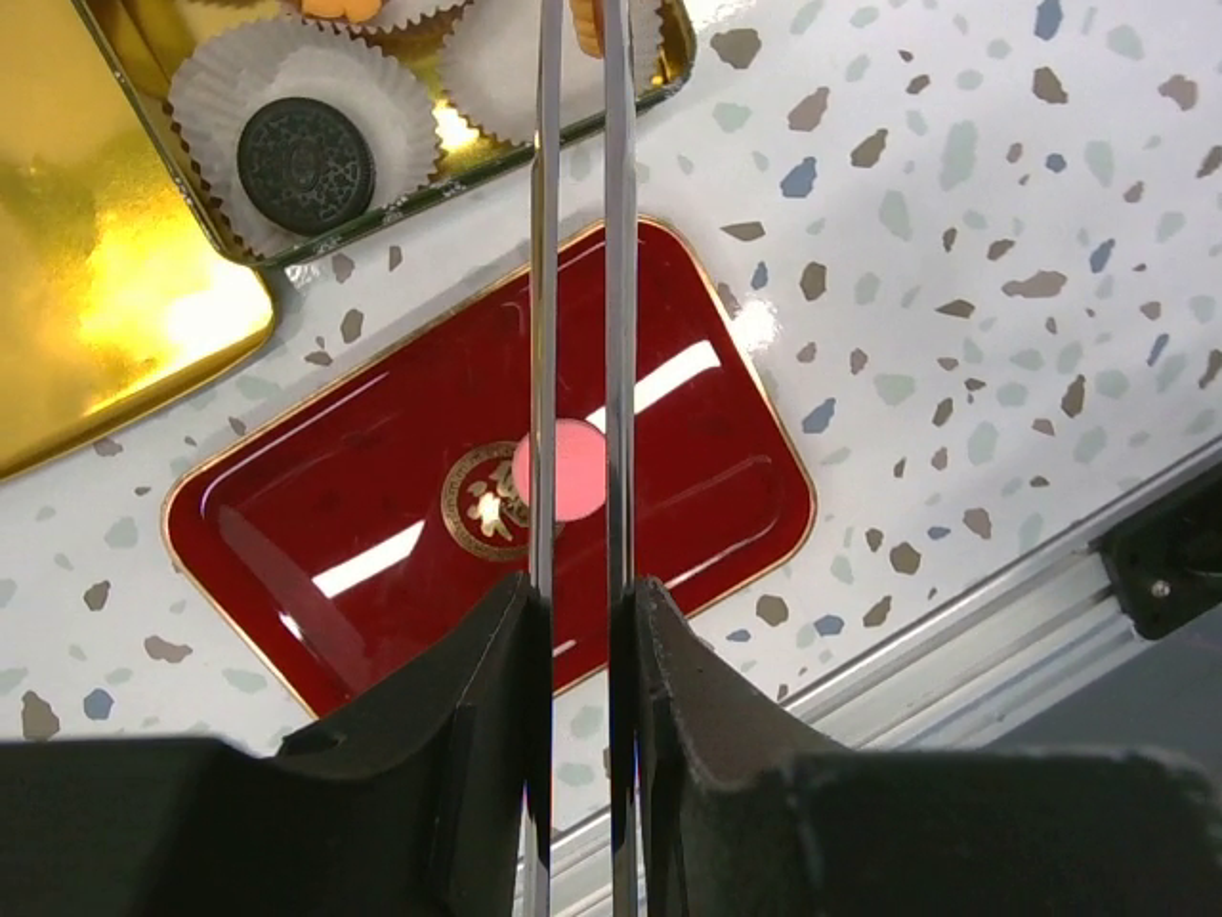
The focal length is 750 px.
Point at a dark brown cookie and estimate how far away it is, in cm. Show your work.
Position in the image: (306, 165)
Edge pixels: (248, 193), (362, 135)
Apparent size = √((362 - 248)² + (193 - 135)²) = 128 px
Actual size ≈ 4.5 cm
Depth = focal length × actual size / apparent size = 750 × 4.5 / 128 = 26.4 cm
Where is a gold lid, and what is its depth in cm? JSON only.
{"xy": [96, 287], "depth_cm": 27.9}
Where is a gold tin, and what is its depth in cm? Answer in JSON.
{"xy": [451, 138], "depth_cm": 27.2}
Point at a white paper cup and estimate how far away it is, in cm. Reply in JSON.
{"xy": [388, 100], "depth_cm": 26.2}
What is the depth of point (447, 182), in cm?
24.5
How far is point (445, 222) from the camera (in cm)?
29.2
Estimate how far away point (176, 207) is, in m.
0.275
